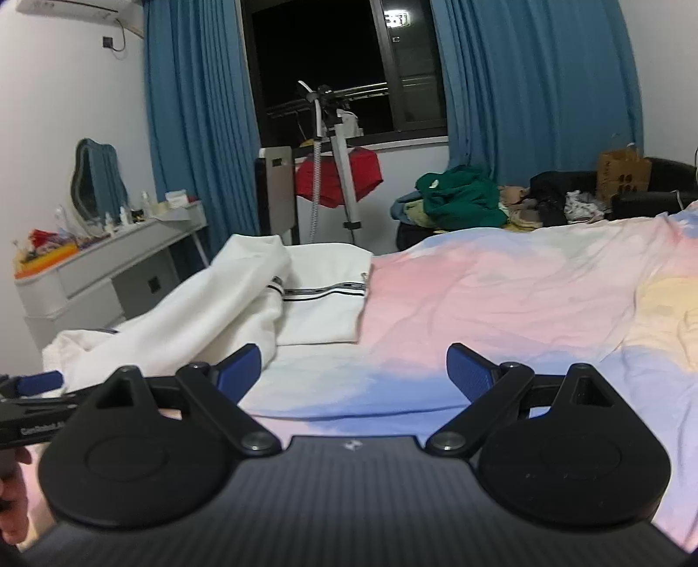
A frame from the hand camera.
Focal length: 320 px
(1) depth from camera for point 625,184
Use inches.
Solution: 47.3 inches
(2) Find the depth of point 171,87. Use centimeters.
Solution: 159.9 centimeters
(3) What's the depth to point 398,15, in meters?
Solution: 1.380 meters
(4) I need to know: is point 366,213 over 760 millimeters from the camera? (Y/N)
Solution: Y
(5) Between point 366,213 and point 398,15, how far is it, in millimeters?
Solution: 1224 millimeters
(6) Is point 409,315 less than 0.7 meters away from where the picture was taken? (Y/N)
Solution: Y
